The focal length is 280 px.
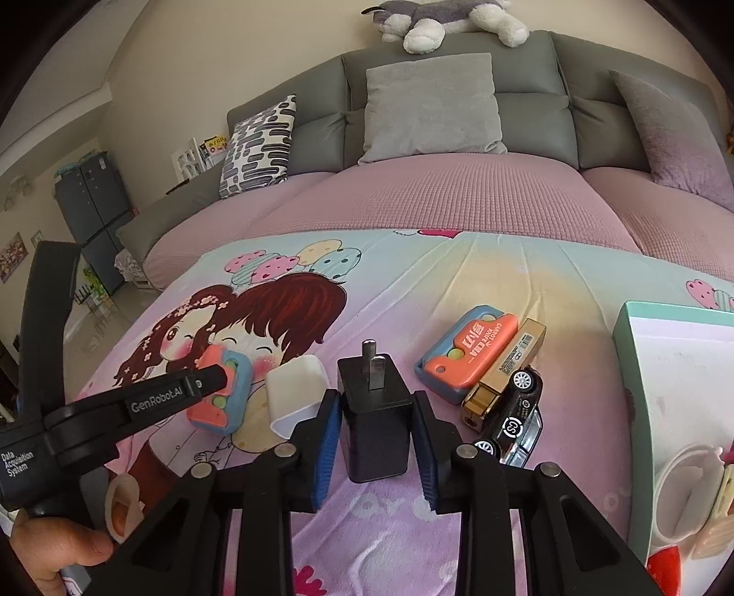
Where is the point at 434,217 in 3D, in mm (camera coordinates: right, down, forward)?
(88, -150, 372)

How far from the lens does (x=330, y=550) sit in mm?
111

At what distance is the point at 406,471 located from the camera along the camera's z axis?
13.9 centimetres

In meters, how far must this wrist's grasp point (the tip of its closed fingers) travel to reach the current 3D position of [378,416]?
0.022

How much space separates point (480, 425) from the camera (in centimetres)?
13.5

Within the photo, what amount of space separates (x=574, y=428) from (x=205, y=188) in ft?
5.144

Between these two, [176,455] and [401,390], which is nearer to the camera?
[401,390]

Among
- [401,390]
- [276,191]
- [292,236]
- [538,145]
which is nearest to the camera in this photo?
[401,390]

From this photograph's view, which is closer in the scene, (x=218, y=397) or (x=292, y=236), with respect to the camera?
(x=218, y=397)

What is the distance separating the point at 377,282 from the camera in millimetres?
261

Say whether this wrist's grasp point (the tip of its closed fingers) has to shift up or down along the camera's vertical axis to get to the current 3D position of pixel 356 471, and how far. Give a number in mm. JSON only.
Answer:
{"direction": "down", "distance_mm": 34}

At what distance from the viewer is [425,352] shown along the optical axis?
19.2 cm

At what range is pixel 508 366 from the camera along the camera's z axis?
14.6 centimetres

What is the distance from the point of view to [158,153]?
1390mm

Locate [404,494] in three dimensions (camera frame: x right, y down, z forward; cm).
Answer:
(1.7, 9.0, 12.9)

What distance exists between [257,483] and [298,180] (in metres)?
1.001

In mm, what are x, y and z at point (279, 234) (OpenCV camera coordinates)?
(-170, -164, 478)

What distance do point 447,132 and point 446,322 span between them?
62.7 centimetres

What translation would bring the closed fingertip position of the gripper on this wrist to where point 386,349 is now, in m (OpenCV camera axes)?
(0.009, -0.018, 0.073)

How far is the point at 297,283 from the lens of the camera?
292mm

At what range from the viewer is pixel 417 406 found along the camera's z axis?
10.5 centimetres

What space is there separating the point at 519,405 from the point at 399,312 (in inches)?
4.98

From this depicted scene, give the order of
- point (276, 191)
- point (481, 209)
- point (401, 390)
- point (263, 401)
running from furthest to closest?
point (276, 191) > point (481, 209) > point (263, 401) > point (401, 390)

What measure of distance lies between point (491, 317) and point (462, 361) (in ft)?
0.142

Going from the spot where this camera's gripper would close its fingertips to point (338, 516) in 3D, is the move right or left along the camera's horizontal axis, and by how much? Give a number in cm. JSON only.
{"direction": "left", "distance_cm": 1.9}

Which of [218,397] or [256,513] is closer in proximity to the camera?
[256,513]

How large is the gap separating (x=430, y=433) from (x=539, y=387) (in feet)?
0.247
